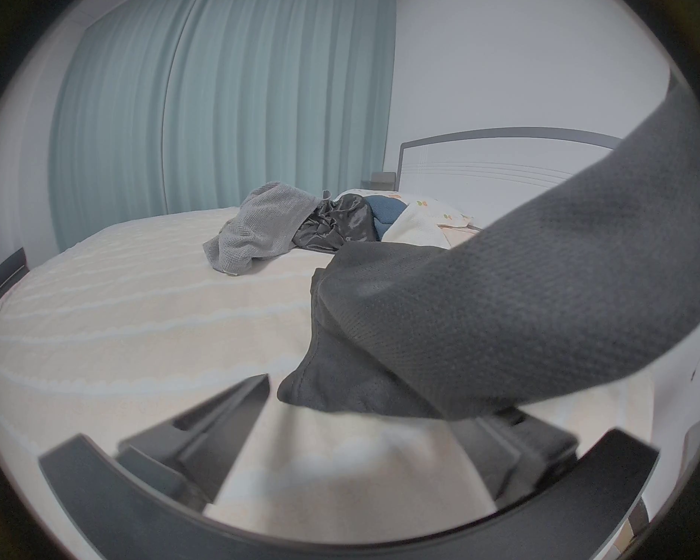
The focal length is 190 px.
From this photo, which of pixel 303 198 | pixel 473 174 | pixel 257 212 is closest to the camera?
pixel 257 212

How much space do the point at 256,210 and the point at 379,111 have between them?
1.63 m

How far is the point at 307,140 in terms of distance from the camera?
3.903 feet

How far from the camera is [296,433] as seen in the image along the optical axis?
0.09 metres

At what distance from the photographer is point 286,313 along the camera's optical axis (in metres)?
0.19

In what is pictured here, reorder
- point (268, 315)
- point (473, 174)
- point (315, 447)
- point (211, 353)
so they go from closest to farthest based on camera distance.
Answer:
point (315, 447) < point (211, 353) < point (268, 315) < point (473, 174)

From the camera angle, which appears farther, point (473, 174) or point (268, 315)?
point (473, 174)

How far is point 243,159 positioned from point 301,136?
0.43 meters

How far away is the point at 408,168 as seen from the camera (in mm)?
1109

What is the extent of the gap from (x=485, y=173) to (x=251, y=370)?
0.95 meters

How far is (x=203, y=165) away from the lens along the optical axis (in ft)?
3.33

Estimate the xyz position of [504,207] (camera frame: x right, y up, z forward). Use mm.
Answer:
(582, 277, 582)

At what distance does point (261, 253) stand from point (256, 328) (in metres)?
0.15

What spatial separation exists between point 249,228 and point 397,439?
0.30 meters

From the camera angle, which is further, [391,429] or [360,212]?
[360,212]

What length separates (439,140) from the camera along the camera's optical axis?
2.728 feet

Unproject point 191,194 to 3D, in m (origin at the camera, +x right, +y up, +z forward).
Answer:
(-1.127, 0.613, 1.065)

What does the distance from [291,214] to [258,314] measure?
0.725ft

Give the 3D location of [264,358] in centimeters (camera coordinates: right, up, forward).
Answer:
(-6.7, -6.2, 13.8)

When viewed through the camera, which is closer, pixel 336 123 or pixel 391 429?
pixel 391 429

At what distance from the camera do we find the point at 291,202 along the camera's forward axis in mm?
333

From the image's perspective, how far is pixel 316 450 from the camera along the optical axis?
84mm

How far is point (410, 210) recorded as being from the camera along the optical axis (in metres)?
0.33
